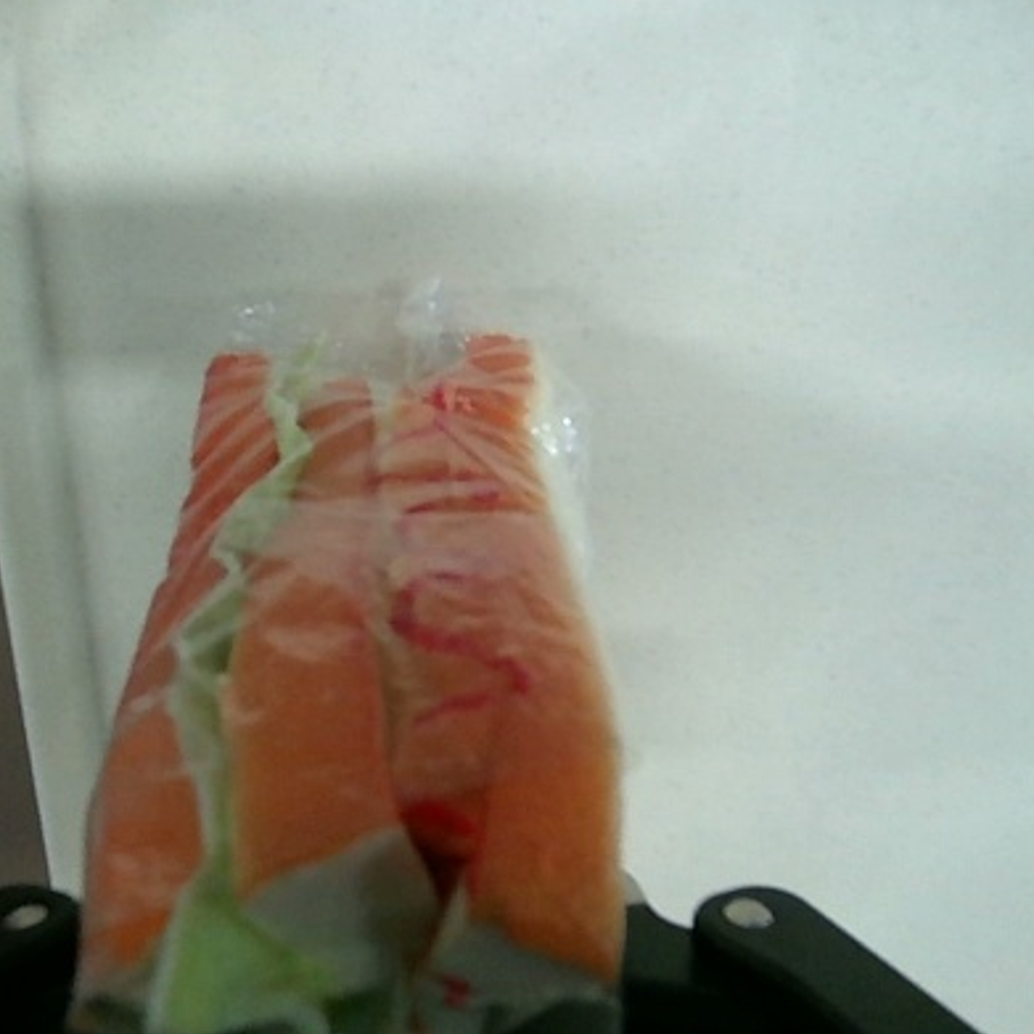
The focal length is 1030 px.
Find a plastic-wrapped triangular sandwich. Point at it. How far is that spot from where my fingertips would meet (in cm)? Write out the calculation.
Where the fingertips would meet: at (417, 815), depth ≈ 16.3 cm
Plastic-wrapped triangular sandwich: at (368, 715), depth ≈ 8.5 cm
Forward = object depth − fingertip depth = 8.5 − 16.3 = -7.8 cm
Right of the fingertips ≈ 0.2 cm
Down from the fingertips ≈ -3.3 cm
Total distance = √(forward² + right² + down²) = √((-7.8)² + 0.2² + (-3.3)²) = 8.5 cm
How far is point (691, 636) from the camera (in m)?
0.211
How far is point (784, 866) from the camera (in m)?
0.231
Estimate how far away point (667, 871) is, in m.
0.231
